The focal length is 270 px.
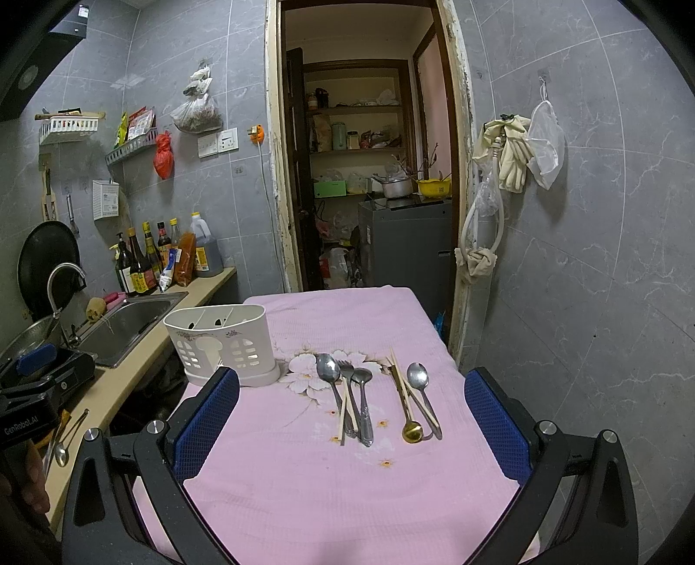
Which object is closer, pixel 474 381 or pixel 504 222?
pixel 474 381

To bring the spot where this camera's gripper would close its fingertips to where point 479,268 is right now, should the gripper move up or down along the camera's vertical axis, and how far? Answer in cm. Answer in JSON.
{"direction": "up", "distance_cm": 12.5}

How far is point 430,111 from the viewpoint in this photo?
150.8 cm

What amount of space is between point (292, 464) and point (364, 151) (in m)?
2.26

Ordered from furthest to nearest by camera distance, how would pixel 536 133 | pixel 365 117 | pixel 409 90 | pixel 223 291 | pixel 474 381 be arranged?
1. pixel 365 117
2. pixel 409 90
3. pixel 223 291
4. pixel 536 133
5. pixel 474 381

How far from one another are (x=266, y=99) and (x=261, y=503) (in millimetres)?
1106

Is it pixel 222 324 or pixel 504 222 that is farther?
pixel 504 222

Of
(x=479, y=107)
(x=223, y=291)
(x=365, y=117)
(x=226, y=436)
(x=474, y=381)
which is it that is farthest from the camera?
(x=365, y=117)

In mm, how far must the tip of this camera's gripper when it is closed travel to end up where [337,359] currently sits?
361

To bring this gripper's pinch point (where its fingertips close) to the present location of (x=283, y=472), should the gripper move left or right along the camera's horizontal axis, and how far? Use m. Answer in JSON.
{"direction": "left", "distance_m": 0.082}

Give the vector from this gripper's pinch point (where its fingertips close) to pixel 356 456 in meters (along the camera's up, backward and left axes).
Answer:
(-0.166, -0.159, -0.008)

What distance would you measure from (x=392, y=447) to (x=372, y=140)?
2233mm

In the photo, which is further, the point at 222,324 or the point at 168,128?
the point at 168,128

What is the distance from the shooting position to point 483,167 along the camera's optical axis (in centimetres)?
76.1

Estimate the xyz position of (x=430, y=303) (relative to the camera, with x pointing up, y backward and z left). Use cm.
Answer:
(-5.9, -152.5, -47.8)

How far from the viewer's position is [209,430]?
0.244 ft

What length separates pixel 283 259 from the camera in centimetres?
101.8

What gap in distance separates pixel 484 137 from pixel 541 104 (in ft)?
0.93

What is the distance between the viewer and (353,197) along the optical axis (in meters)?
2.14

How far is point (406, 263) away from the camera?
1411 millimetres

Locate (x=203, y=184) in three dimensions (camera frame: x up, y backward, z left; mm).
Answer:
(427, -869, 568)

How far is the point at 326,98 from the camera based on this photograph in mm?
1774

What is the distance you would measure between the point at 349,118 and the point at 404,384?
7.317ft

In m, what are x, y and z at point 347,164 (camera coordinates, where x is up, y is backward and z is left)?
(1.097, -2.082, 0.014)

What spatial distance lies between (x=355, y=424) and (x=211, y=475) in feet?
0.68

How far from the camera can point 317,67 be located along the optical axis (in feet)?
5.19

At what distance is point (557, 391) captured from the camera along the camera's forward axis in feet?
1.92
